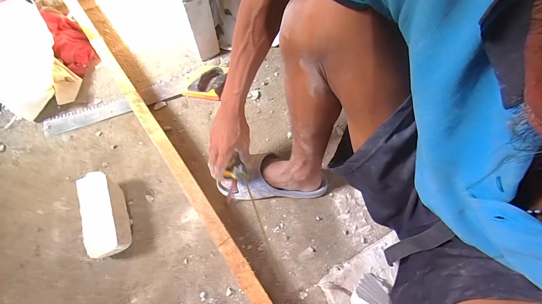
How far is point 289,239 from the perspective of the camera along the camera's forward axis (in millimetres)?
599

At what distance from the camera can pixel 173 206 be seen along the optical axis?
0.63m

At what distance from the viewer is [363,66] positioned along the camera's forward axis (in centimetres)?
26.8

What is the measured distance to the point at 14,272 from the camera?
0.57 meters

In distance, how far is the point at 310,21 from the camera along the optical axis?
0.25m

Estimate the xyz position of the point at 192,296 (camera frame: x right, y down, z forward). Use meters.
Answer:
(-0.168, 0.310, 0.540)

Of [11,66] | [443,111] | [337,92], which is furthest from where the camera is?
[11,66]

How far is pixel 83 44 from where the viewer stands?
32.71 inches

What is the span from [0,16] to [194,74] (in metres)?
0.68

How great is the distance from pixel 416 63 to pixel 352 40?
7.1cm

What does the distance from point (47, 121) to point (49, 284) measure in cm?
46.3

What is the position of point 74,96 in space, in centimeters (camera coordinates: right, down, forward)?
(-61.5, -17.5, 79.1)

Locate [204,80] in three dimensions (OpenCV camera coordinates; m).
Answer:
(-0.210, -0.226, 0.802)

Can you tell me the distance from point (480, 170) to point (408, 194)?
0.611ft

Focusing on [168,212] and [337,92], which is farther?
[168,212]

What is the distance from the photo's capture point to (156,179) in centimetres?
66.9

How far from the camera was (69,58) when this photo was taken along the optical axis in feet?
2.63

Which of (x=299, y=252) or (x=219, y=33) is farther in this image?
(x=219, y=33)

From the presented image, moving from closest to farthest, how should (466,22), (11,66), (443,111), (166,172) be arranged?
1. (466,22)
2. (443,111)
3. (166,172)
4. (11,66)

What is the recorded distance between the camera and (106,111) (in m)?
0.77

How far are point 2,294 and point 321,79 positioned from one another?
2.602ft

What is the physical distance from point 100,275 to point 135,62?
65.5 cm
